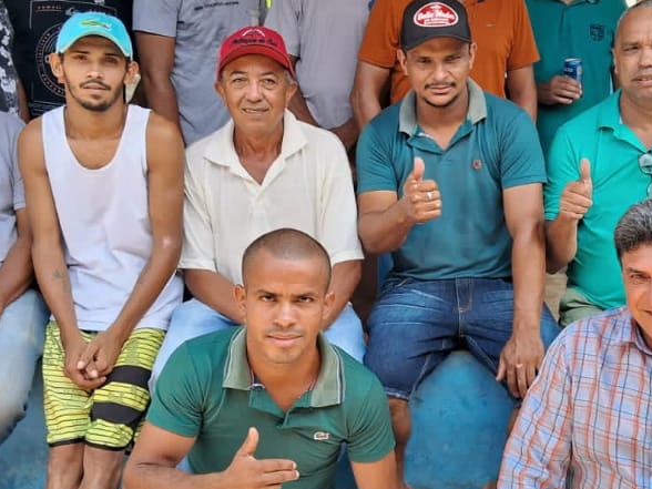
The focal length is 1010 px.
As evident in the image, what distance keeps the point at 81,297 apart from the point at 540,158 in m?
1.59

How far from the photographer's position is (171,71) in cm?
446

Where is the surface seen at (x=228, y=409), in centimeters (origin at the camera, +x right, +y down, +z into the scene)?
(-25, 43, 261)

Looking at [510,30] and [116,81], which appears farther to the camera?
[510,30]

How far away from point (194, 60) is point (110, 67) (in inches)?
48.2

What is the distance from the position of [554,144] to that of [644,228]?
118 centimetres

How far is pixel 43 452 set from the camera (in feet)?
11.5

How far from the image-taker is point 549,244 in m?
3.37

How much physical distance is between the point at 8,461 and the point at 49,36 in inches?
70.7

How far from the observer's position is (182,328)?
3.28 meters

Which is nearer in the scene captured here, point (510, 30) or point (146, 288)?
point (146, 288)

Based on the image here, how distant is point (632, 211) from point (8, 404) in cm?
203

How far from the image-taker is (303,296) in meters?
2.48

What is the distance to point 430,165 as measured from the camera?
3488 millimetres

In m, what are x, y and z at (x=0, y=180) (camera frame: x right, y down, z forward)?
(-1.07, -0.21, 3.46)

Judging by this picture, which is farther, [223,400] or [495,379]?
[495,379]

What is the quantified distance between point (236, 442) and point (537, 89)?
7.78 ft

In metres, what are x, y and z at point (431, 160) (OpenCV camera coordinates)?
(0.37, -0.29, 3.48)

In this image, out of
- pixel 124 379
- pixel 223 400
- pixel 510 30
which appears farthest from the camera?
pixel 510 30

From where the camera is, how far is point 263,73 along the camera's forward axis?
3.28 metres

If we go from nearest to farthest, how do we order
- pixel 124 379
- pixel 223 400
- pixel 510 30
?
1. pixel 223 400
2. pixel 124 379
3. pixel 510 30

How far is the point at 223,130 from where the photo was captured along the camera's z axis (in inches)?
136

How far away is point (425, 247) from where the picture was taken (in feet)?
11.6
